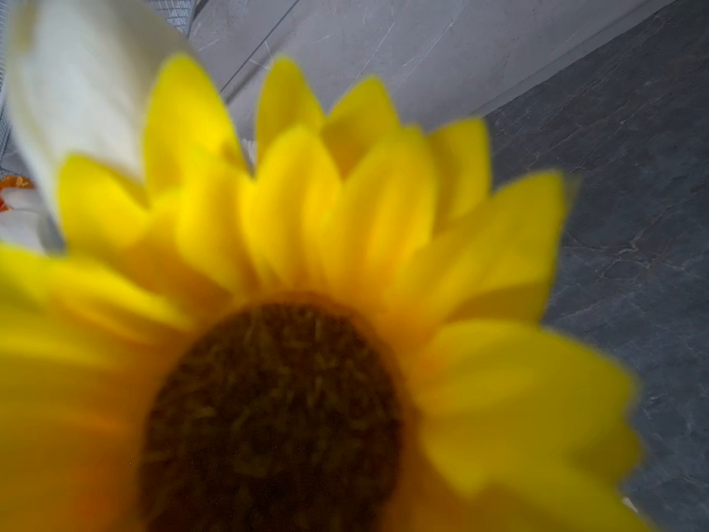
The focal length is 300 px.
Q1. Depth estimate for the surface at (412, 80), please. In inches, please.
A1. The camera is 15.1 in from the surface at (412, 80).

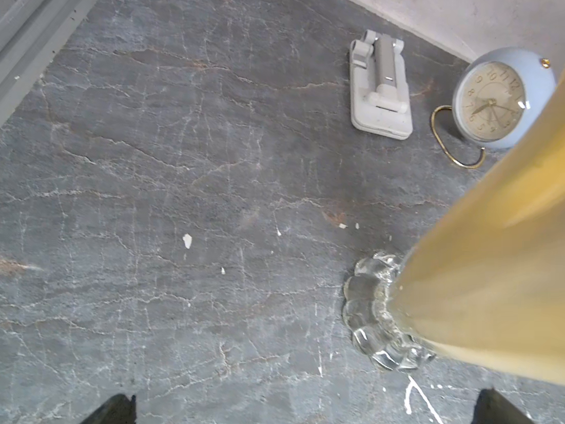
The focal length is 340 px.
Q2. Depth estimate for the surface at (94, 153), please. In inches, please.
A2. The camera is 10.6 in from the surface at (94, 153).

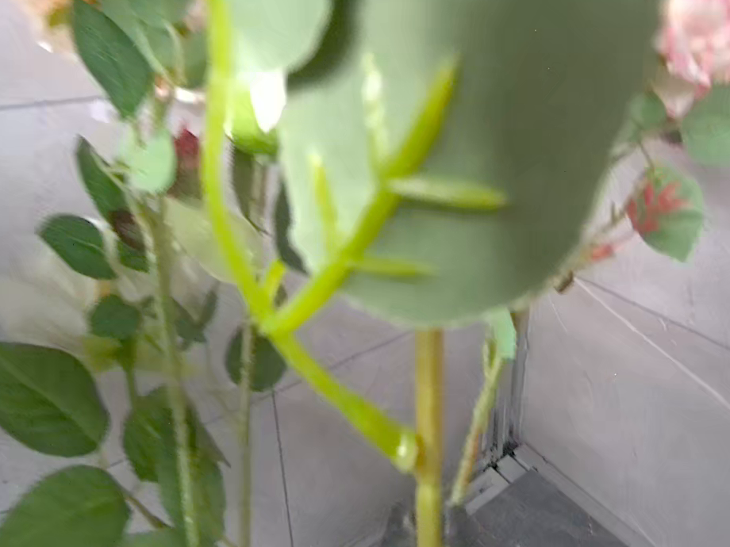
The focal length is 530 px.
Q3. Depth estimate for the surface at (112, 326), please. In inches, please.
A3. The camera is 9.6 in from the surface at (112, 326).

